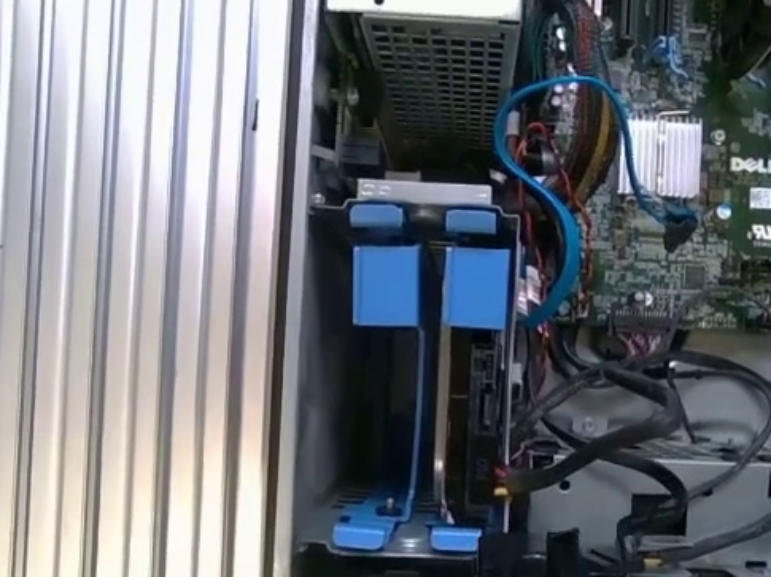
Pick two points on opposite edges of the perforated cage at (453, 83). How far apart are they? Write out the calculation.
Actual span ≈ 4.8 cm
Opposite edges: (383, 80), (509, 87)
Apparent span = √((509 - 383)² + (87 - 80)²) = 126 px
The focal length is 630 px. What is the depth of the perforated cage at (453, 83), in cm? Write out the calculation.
Depth = focal length × actual span / apparent span = 630 × 4.8 / 126 = 24.0 cm
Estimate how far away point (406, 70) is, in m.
0.233
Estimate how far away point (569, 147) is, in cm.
29.0
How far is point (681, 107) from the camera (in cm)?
34.3
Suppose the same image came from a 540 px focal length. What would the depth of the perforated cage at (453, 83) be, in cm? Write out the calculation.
Depth = focal length × actual span / apparent span = 540 × 4.8 / 126 = 20.6 cm
